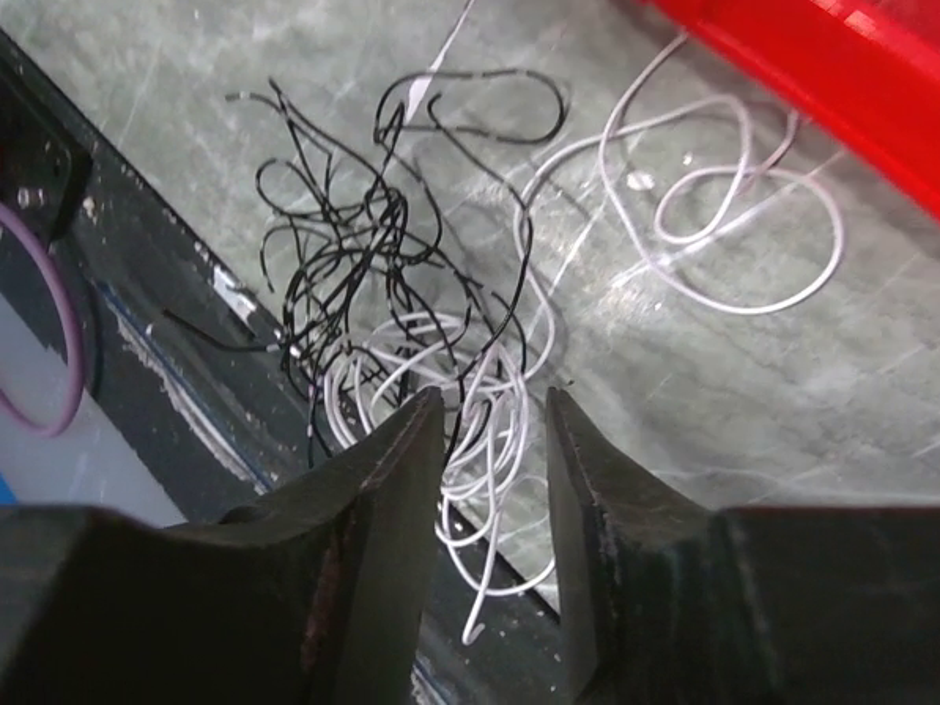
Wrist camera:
Q: In a straight line, how far is the red plastic compartment tray at pixel (884, 43) from the fingertips (metres)? Roughly is fine.
A: The Euclidean distance from the gripper fingertips to the red plastic compartment tray at pixel (884, 43) is 0.11 meters.
